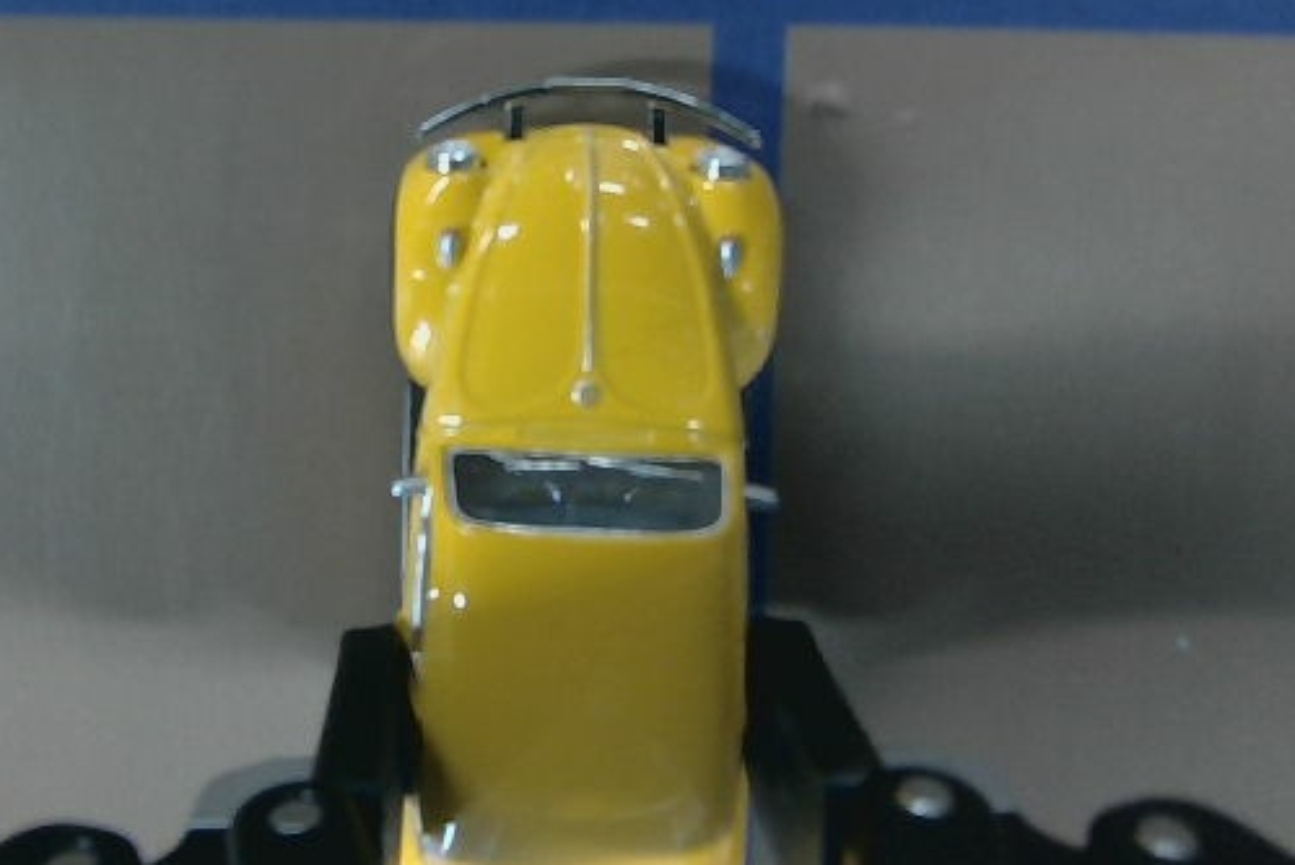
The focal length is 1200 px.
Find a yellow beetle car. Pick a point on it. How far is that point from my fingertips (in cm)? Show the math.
Where the fingertips would meet: pixel (570, 704), depth ≈ 16.0 cm
Yellow beetle car: pixel (587, 266), depth ≈ 13.7 cm
Ahead = object depth - fingertip depth = 13.7 - 16.0 = -2.3 cm
Right of the fingertips ≈ 0.0 cm
Down from the fingertips ≈ -5.8 cm
Total distance = sqrt(ahead^2 + right^2 + down^2) = sqrt((-2.3)^2 + 0.0^2 + (-5.8)^2) = 6.2 cm
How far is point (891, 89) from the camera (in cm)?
16.4
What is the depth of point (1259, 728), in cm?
17.4
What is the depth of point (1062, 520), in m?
0.171
